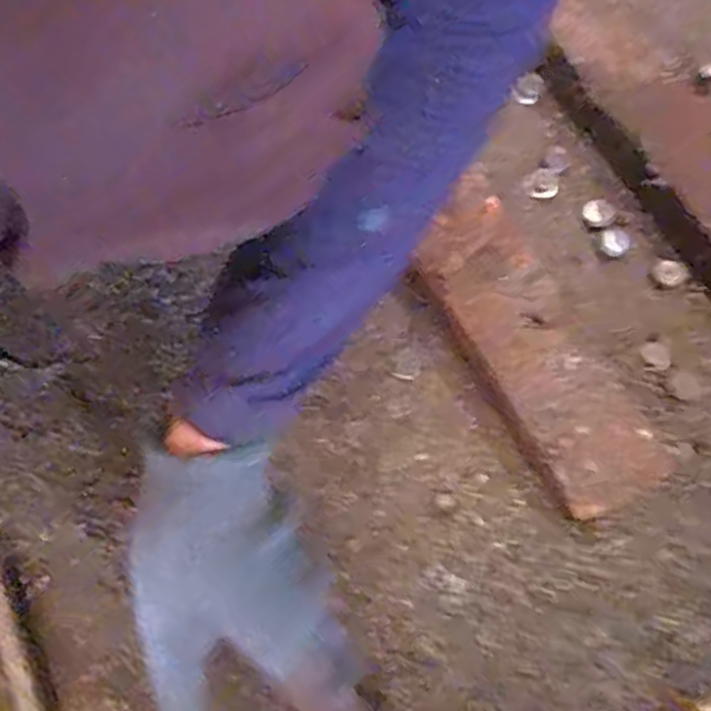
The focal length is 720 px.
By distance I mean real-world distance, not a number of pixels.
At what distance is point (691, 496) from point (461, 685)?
8.33 inches

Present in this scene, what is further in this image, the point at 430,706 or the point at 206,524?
the point at 430,706

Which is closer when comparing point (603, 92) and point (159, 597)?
point (159, 597)

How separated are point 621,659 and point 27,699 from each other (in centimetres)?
39.6

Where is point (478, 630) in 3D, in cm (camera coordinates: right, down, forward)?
(8.4, 18.8, 49.3)

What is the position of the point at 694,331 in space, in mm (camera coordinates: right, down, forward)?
(254, -18, 538)

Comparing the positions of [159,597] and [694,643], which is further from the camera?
[694,643]

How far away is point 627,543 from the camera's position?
507mm

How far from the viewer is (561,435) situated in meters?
0.479

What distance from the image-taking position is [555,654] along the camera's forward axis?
19.24 inches

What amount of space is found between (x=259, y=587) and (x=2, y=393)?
0.309 meters

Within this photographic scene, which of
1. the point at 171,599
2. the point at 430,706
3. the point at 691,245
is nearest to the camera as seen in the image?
the point at 171,599

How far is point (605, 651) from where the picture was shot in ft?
1.619

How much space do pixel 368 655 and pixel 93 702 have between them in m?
0.186

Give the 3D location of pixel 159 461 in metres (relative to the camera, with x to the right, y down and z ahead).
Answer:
(-0.084, 0.045, 0.307)

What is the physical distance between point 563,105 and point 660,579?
36.0cm

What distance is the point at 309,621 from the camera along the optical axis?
1.033 feet

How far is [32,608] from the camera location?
1.601 ft

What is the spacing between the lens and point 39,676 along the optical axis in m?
0.475

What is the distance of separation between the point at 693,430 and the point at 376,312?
0.245 meters

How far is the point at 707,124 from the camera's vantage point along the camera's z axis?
20.74 inches

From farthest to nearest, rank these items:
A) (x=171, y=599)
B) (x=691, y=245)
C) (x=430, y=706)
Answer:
(x=691, y=245) > (x=430, y=706) > (x=171, y=599)

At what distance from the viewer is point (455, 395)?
0.532 metres
